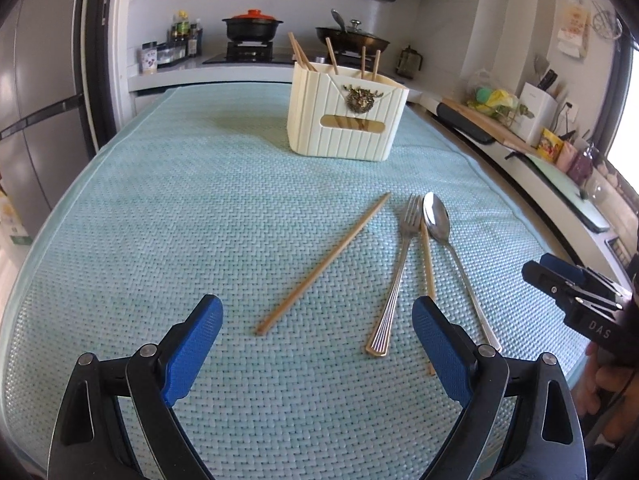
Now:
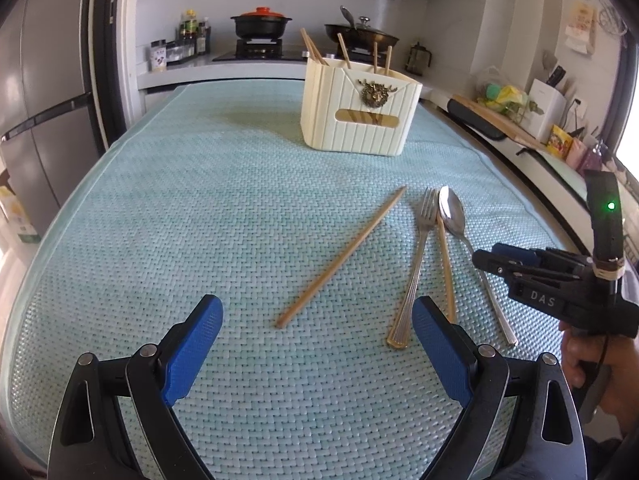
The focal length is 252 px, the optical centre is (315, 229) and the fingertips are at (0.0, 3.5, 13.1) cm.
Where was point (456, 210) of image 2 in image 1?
[440, 216]
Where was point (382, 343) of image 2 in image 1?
[361, 350]
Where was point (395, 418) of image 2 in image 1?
[373, 424]
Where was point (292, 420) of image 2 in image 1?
[271, 425]
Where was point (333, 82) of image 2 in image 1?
[319, 88]
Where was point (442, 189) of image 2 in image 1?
[427, 195]
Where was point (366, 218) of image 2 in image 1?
[348, 225]
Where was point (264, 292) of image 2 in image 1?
[245, 300]
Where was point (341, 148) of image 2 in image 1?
[326, 154]
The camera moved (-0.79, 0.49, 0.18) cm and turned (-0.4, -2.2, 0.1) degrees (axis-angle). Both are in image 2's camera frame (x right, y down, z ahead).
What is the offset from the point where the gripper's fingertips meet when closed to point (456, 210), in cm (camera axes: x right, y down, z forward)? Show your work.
Same point in image 1: (440, 216)
Lens distortion: too large to triangulate
Depth ≈ 26.2 cm
Right of the camera ≈ 16.5 cm
Down from the camera ≈ -2.2 cm
From the fingertips = (right, down, depth) - fingertips = (16.5, -2.2, 26.2) - (0.0, 3.5, 13.1) = (16.5, -5.7, 13.1) cm
Between the fingers? no
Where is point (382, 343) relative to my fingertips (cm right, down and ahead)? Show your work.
Same point in image 1: (361, 350)
Lens distortion: too large to triangulate
Depth ≈ 15.7 cm
Right of the camera ≈ 4.6 cm
Down from the camera ≈ 7.9 cm
From the fingertips = (right, down, depth) - fingertips = (4.6, 7.9, 15.7) - (0.0, 3.5, 13.1) = (4.6, 4.4, 2.6) cm
Between the fingers? no
